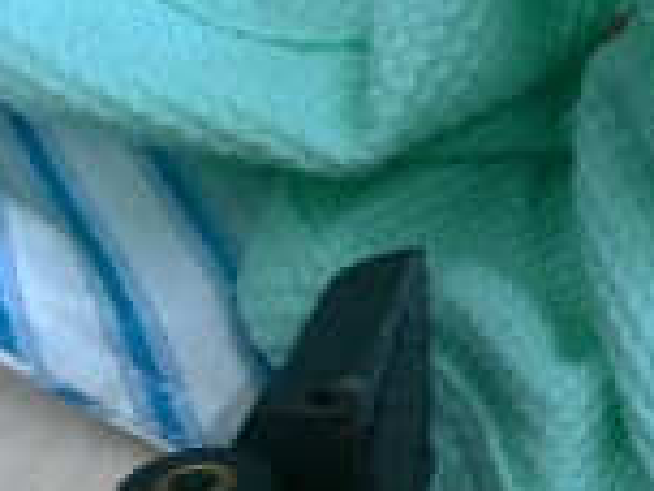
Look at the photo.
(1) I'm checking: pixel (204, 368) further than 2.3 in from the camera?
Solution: Yes
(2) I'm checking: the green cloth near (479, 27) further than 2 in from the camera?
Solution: Yes
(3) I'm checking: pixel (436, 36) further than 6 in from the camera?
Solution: No
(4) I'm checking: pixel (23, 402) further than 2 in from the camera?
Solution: Yes
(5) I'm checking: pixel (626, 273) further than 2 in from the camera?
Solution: Yes
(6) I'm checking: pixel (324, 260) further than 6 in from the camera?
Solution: No
